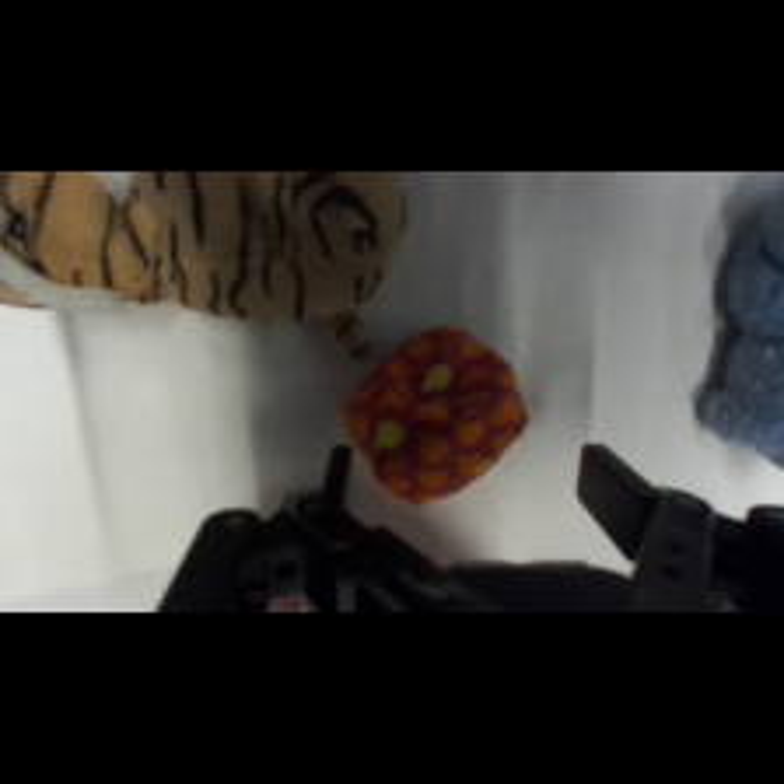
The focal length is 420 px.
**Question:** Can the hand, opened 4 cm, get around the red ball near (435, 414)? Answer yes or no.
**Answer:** No.

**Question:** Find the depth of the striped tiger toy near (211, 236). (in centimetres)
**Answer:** 12.0 cm.

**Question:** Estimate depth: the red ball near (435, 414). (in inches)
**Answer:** 6.0 in.

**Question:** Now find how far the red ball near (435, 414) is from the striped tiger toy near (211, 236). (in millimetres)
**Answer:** 90 mm.

